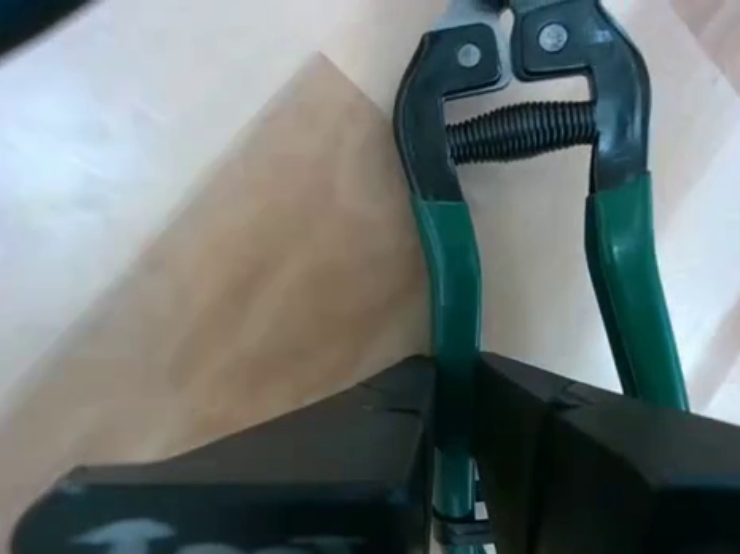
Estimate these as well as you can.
1. What is the length of the spring at (522, 131) at its widest or tallest, whichever is longer (mm)? Answer in a sentence.
The longest visible dimension of the spring at (522, 131) is 27 millimetres.
2. The spring at (522, 131) is how far from the camera (mm)? Answer in a sentence.
The distance from the camera to the spring at (522, 131) comes out to 93 millimetres.
